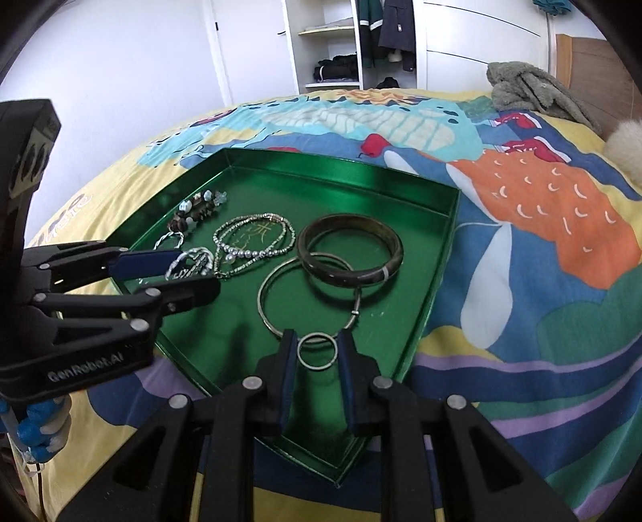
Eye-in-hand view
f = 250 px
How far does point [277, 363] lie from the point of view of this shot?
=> about 9.2 cm
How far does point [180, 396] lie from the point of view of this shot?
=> about 6.6 cm
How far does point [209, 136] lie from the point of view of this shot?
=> about 48.3 cm
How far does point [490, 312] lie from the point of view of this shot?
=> about 12.1 cm
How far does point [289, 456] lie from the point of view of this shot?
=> about 7.7 cm
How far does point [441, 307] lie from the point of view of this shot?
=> about 13.7 cm
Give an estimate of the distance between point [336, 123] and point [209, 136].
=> about 31.8 cm
